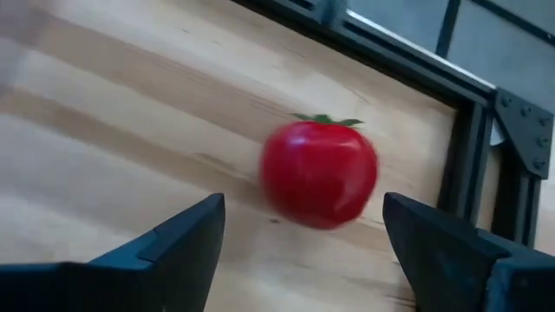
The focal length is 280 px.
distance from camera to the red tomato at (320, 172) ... 15 cm
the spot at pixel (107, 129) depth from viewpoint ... 19 cm
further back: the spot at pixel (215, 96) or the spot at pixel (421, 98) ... The spot at pixel (421, 98)
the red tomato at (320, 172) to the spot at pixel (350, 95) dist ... 10 cm
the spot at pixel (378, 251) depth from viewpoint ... 21 cm
